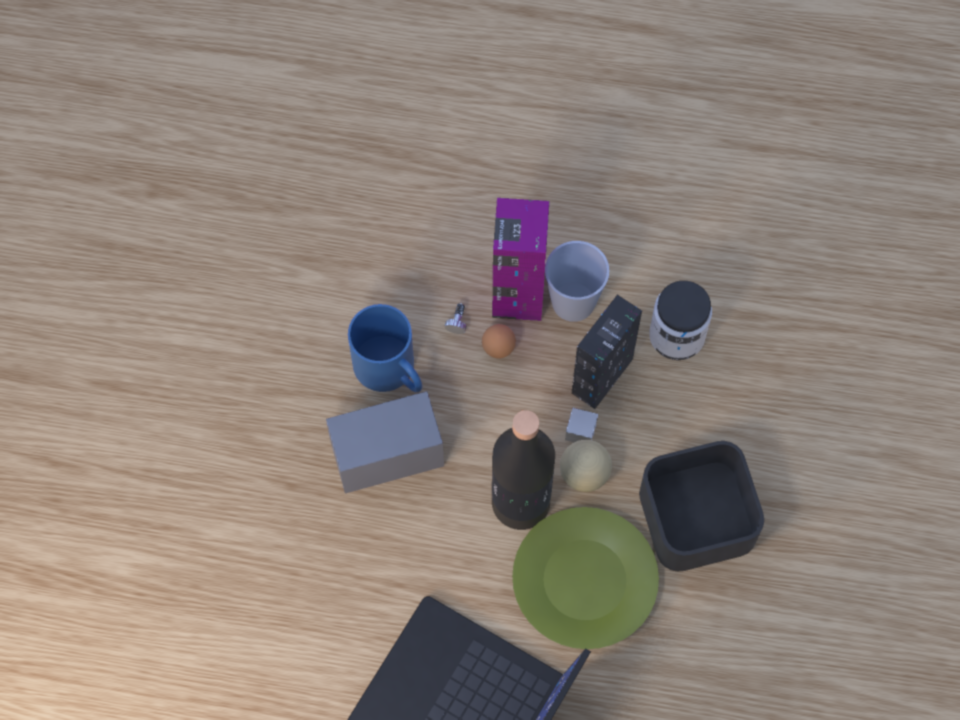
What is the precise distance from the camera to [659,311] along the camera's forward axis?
2540 millimetres

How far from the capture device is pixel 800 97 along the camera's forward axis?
109.21 inches

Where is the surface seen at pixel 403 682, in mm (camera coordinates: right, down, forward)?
(-95, 399, 2458)

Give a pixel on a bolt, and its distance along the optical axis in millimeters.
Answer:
(456, 321), 2618 millimeters

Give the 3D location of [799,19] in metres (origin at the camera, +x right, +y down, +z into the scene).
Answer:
(0.454, -0.483, 2.820)

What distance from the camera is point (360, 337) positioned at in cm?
260.8

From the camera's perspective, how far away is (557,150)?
2743 mm

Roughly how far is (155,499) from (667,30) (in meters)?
0.975

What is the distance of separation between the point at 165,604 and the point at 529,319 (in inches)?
23.79

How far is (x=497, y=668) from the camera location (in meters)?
2.464

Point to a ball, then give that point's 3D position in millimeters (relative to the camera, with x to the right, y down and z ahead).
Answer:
(498, 341), at (24, -24, 2592)

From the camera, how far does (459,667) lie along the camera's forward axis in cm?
246.4

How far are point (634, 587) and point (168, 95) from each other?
949 millimetres

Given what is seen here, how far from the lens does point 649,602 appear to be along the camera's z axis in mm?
2492

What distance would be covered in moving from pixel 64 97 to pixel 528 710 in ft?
3.526

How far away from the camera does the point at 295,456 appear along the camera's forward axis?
101.57 inches

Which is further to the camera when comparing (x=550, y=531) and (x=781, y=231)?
(x=781, y=231)

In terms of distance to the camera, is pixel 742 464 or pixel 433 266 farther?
pixel 433 266
